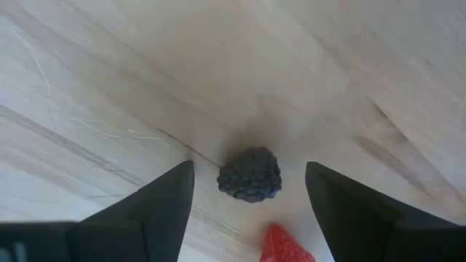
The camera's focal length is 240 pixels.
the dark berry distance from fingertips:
1.0 centimeters
